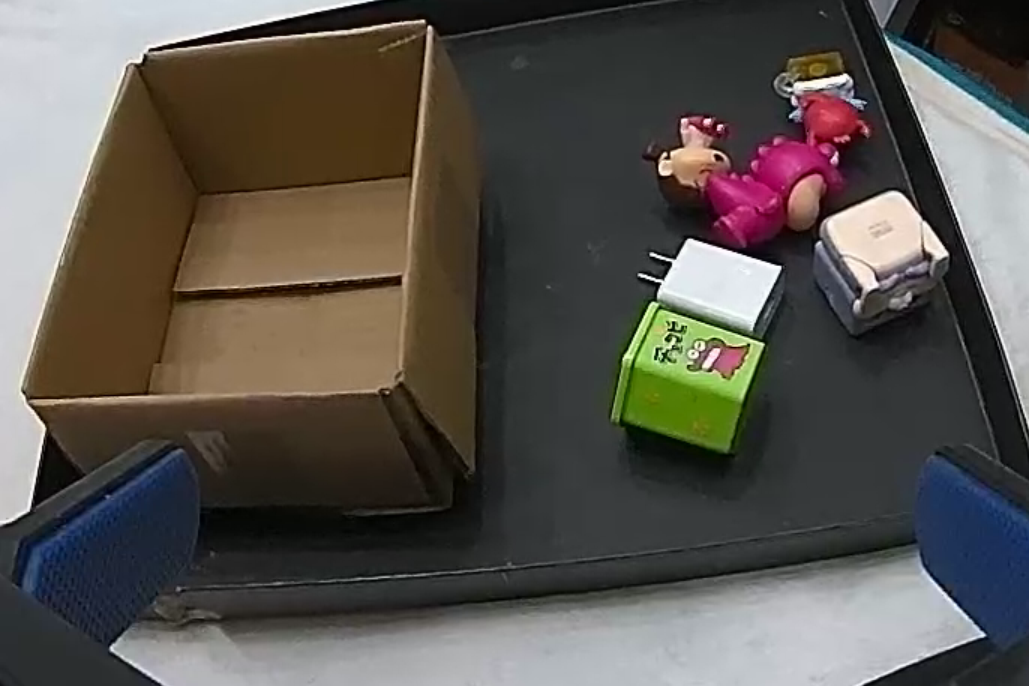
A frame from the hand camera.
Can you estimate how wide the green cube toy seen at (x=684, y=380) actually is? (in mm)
48mm
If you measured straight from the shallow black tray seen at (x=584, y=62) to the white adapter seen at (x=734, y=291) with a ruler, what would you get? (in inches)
7.2in
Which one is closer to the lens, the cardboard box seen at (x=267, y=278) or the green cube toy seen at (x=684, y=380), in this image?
The green cube toy
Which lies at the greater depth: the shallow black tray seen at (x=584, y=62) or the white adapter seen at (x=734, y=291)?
The shallow black tray
